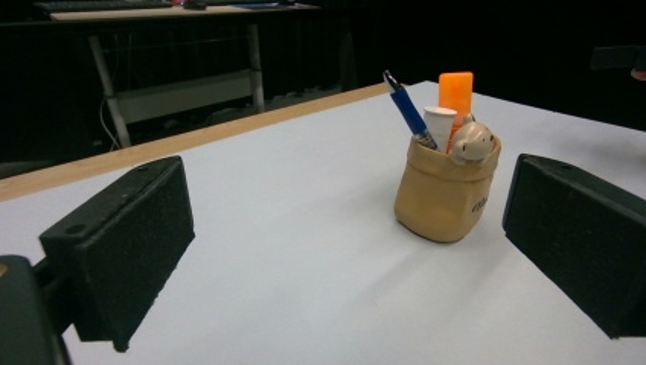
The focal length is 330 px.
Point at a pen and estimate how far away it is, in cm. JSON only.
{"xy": [413, 119], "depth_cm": 25.0}
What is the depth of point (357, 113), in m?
0.541
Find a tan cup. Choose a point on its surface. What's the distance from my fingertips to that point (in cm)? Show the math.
Where the fingertips would meet: pixel (352, 201), depth ~ 11.2 cm
Tan cup: pixel (442, 193), depth ~ 25.7 cm
Ahead = object depth - fingertip depth = 25.7 - 11.2 = 14.5 cm
Right of the fingertips ~ 8.4 cm
Down from the fingertips ~ 0.3 cm
Total distance = sqrt(ahead**2 + right**2 + down**2) = sqrt(14.5**2 + 8.4**2 + 0.3**2) = 16.8 cm
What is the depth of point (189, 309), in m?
0.217
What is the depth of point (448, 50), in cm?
111.9
